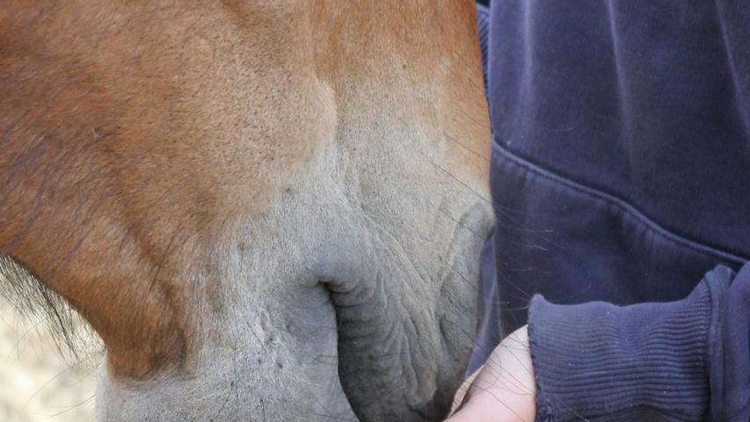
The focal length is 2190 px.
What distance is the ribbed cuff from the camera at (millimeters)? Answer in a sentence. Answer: The depth is 994mm.
